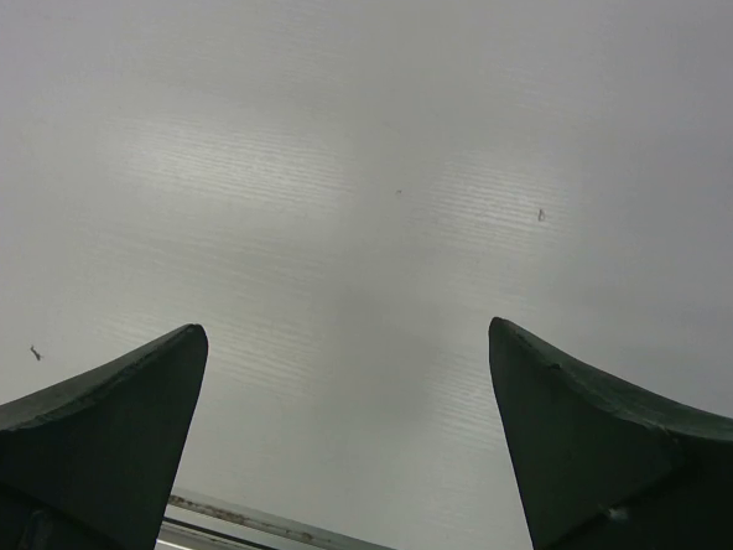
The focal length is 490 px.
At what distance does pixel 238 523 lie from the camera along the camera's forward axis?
346 millimetres

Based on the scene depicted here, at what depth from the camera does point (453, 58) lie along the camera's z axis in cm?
30.5

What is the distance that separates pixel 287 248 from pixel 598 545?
268 mm

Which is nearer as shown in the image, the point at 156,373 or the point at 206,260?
the point at 156,373

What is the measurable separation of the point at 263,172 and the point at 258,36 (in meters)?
0.090

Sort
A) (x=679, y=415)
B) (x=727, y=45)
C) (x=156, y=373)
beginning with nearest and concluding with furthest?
(x=679, y=415) < (x=156, y=373) < (x=727, y=45)

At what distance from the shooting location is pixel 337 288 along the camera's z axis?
0.323 metres

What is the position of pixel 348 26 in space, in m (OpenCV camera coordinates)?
(-0.012, -0.160, 0.312)

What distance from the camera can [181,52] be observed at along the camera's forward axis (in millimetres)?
327

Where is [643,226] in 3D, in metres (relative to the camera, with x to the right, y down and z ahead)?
(0.169, -0.030, 0.297)

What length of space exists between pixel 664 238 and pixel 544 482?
247mm

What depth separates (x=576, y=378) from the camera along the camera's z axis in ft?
0.318

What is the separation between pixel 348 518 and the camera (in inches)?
13.18

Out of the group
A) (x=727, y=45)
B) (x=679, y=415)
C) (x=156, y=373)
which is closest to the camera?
(x=679, y=415)

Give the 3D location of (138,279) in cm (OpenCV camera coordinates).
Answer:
(-16.0, 0.3, 34.1)

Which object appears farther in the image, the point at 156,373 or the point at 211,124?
the point at 211,124

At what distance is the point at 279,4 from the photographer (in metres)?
0.317

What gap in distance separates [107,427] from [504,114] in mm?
282

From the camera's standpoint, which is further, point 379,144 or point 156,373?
point 379,144

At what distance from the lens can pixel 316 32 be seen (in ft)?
1.032

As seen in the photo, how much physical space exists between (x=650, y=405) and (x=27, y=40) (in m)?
0.433

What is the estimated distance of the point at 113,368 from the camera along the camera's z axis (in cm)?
10.4
